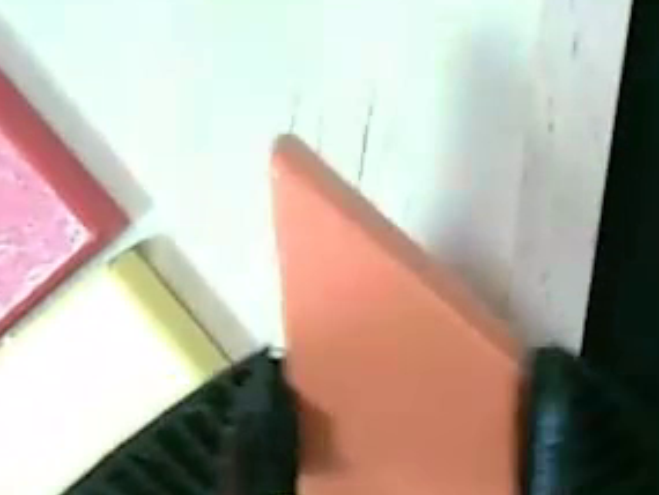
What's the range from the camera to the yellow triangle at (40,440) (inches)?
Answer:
Looks like 6.2 inches.
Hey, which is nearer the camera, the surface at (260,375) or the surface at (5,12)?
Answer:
The surface at (260,375) is nearer the lens.
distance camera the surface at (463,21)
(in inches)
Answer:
Looks like 5.2 inches.
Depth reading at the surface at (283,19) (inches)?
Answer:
5.4 inches or so.
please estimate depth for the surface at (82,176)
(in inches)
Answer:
The depth is 5.8 inches.
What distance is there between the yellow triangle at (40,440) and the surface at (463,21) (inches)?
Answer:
They're about 3.4 inches apart.
